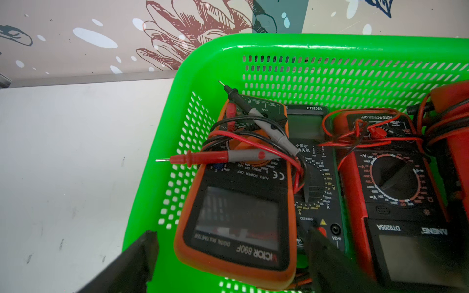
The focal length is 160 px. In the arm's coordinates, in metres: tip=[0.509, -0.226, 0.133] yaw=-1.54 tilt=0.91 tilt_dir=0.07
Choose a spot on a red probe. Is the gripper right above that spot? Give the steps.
Red probe: at (203, 159)
Where the gripper would land: (233, 234)
Error right in the image ≈ -0.023 m
Error up in the image ≈ 0.049 m
Image right, in the arm's axes = (cos(yaw), sin(yaw)) = (cos(-1.54), sin(-1.54)) = (0.031, -1.000)
Image up, in the arm's axes = (-sin(yaw), cos(yaw)) = (1.000, 0.031)
Move = error right · image right + error up · image up = -0.023 · (0.031, -1.000) + 0.049 · (1.000, 0.031) = (0.048, 0.025) m
Target = tip + move = (0.509, -0.226) + (0.048, 0.025) = (0.557, -0.201) m
Length of the move = √(0.048² + 0.025²) = 0.054 m
Lined up (within 0.02 m)? 0.054 ≥ 0.02, so no
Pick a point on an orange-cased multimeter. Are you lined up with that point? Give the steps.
Orange-cased multimeter: at (241, 215)
Where the gripper would land: (233, 234)
Error right in the image ≈ 0.006 m
Error up in the image ≈ 0.011 m
Image right, in the arm's axes = (cos(yaw), sin(yaw)) = (cos(-1.54), sin(-1.54)) = (0.031, -1.000)
Image up, in the arm's axes = (-sin(yaw), cos(yaw)) = (1.000, 0.031)
Move = error right · image right + error up · image up = 0.006 · (0.031, -1.000) + 0.011 · (1.000, 0.031) = (0.011, -0.006) m
Target = tip + move = (0.509, -0.226) + (0.011, -0.006) = (0.520, -0.232) m
Length of the move = √(0.011² + (-0.006)²) = 0.013 m
Lined up (within 0.02 m)? 0.013 < 0.02, so yes
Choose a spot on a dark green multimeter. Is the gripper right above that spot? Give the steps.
Dark green multimeter: at (312, 157)
Where the gripper would land: (233, 234)
Error right in the image ≈ 0.092 m
Error up in the image ≈ 0.074 m
Image right, in the arm's axes = (cos(yaw), sin(yaw)) = (cos(-1.54), sin(-1.54)) = (0.031, -1.000)
Image up, in the arm's axes = (-sin(yaw), cos(yaw)) = (1.000, 0.031)
Move = error right · image right + error up · image up = 0.092 · (0.031, -1.000) + 0.074 · (1.000, 0.031) = (0.077, -0.090) m
Target = tip + move = (0.509, -0.226) + (0.077, -0.090) = (0.586, -0.316) m
Length of the move = √(0.077² + (-0.090)²) = 0.118 m
Lined up (within 0.02 m)? 0.118 ≥ 0.02, so no
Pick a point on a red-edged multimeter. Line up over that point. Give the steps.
Red-edged multimeter: at (396, 182)
Where the gripper would land: (233, 234)
Error right in the image ≈ 0.166 m
Error up in the image ≈ 0.042 m
Image right, in the arm's axes = (cos(yaw), sin(yaw)) = (cos(-1.54), sin(-1.54)) = (0.031, -1.000)
Image up, in the arm's axes = (-sin(yaw), cos(yaw)) = (1.000, 0.031)
Move = error right · image right + error up · image up = 0.166 · (0.031, -1.000) + 0.042 · (1.000, 0.031) = (0.047, -0.165) m
Target = tip + move = (0.509, -0.226) + (0.047, -0.165) = (0.556, -0.391) m
Length of the move = √(0.047² + (-0.165)²) = 0.172 m
Lined up already (within 0.02 m)? 0.172 ≥ 0.02, so no
